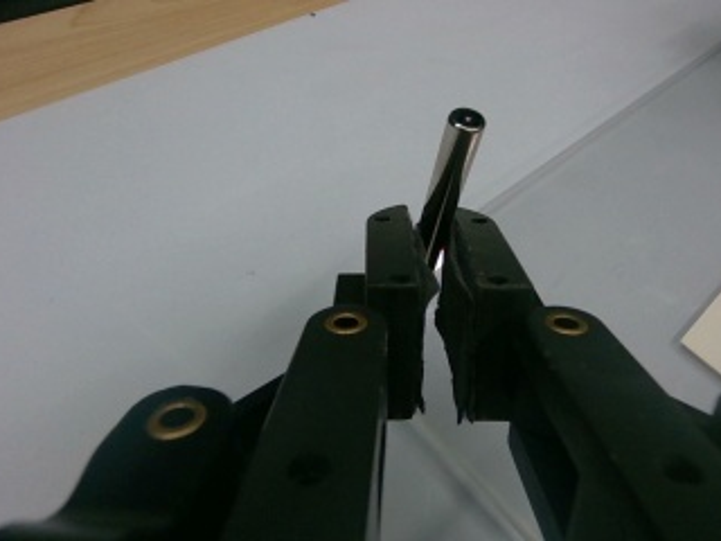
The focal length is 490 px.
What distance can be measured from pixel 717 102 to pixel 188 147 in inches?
8.69

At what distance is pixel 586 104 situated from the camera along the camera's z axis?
19.7cm

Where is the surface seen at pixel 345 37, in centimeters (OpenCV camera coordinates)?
(-0.6, -10.3, 21.6)

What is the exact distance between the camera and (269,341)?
0.13 meters

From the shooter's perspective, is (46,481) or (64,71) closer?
(46,481)

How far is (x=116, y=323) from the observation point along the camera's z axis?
0.13 meters

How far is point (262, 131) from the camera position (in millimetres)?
177

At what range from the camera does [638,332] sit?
13.3 cm

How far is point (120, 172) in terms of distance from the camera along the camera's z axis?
0.16 meters

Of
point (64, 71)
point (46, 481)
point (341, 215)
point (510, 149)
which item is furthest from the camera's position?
point (64, 71)

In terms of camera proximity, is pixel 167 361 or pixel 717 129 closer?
pixel 167 361

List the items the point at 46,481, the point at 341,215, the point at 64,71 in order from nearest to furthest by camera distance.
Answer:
the point at 46,481
the point at 341,215
the point at 64,71

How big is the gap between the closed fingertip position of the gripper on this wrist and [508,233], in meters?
0.06

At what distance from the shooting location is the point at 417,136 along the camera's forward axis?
18.0 centimetres

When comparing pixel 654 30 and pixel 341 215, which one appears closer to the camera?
pixel 341 215

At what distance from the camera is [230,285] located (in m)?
0.14

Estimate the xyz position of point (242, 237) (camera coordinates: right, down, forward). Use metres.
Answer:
(-0.035, -0.010, 0.149)

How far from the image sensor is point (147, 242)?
0.15 m

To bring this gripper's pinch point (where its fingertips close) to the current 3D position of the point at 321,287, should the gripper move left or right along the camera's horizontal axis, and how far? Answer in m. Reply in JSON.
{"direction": "left", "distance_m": 0.023}

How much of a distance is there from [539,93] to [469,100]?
3.2 centimetres

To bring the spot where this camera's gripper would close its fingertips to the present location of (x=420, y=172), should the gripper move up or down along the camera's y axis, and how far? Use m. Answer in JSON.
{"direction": "up", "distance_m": 0.029}

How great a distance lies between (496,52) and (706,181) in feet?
0.34

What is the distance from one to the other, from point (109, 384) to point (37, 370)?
18mm

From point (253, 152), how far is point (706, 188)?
0.539ft

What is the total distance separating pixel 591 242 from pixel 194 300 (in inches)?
4.78

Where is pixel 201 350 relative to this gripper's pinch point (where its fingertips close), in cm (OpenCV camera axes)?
(-5.2, 2.5, 1.9)

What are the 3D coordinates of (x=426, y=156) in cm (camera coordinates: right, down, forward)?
(2.4, -4.1, 17.3)
